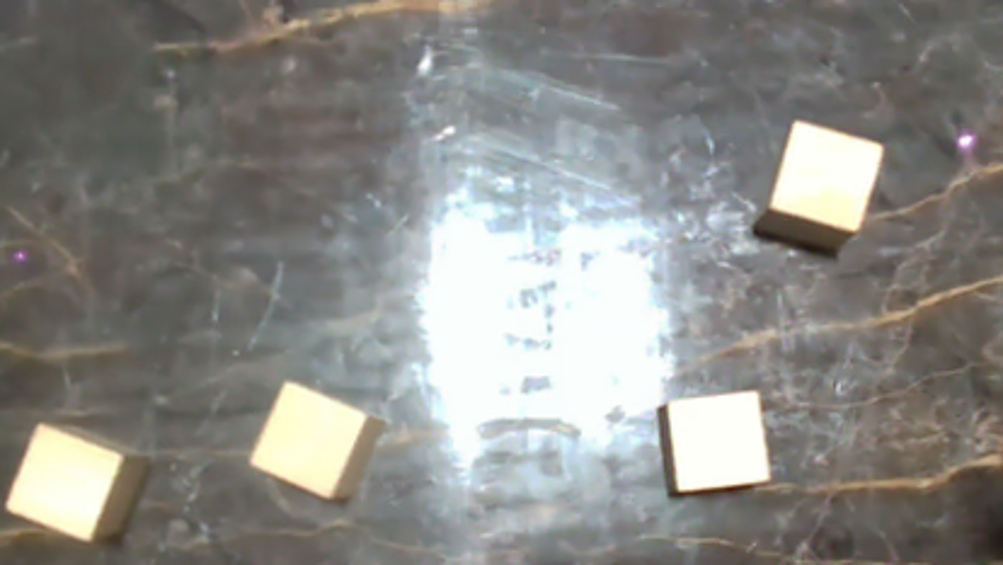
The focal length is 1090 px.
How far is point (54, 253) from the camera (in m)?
0.26
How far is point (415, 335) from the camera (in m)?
0.26
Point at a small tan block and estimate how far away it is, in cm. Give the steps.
Position in the image: (832, 161)
Opposite edges: (803, 243), (838, 132)
Size in pixels = √((838 - 803)² + (243 - 132)²) = 116 px
True size ≈ 2.5 cm
Distance from the camera = focal length × true size / size in pixels = 1090 × 2.5 / 116 = 23.5 cm
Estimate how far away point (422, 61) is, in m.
0.26
